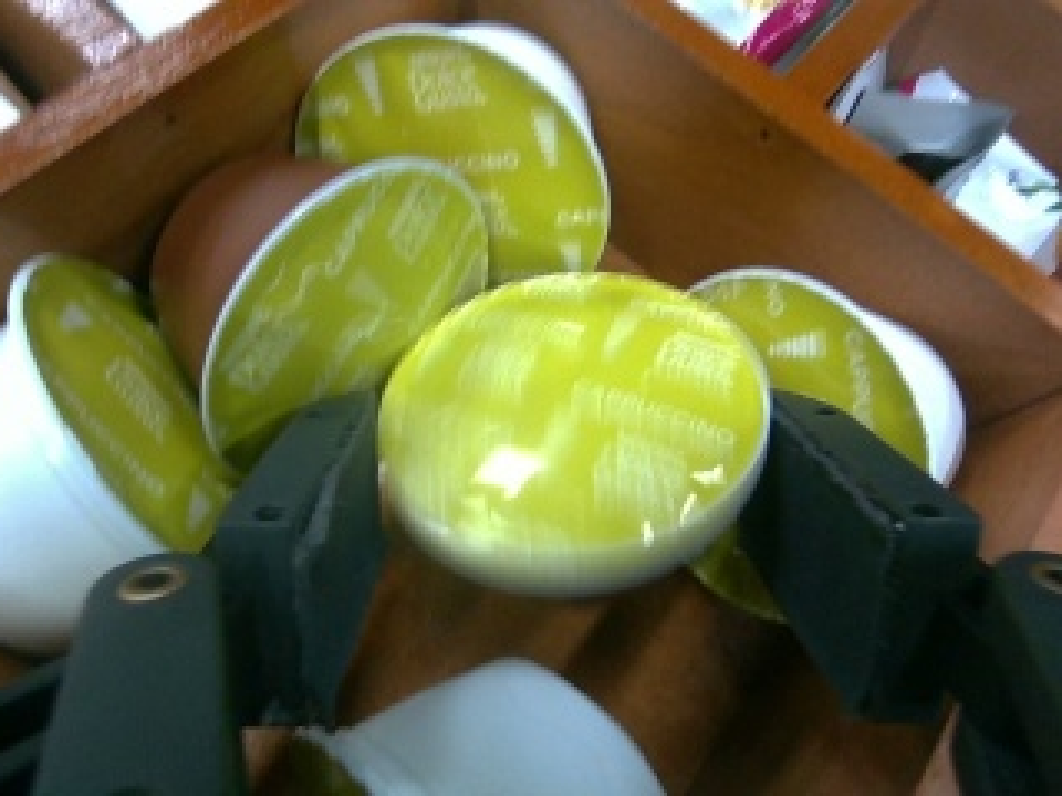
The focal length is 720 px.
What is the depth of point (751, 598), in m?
0.114
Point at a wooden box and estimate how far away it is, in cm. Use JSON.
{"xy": [751, 184], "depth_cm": 11.6}
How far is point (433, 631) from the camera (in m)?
0.119
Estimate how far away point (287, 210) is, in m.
0.089
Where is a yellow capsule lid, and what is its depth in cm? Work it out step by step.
Location: (419, 91)
Edges: (342, 47), (608, 222)
Span in pixels = √((608 − 342)² + (222 − 47)²) = 318 px
Actual span ≈ 4.7 cm
Distance from the camera = focal length × actual span ÷ span in pixels = 720 × 4.7 ÷ 318 = 10.6 cm
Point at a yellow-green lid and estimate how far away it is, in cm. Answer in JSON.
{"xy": [114, 383], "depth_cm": 8.6}
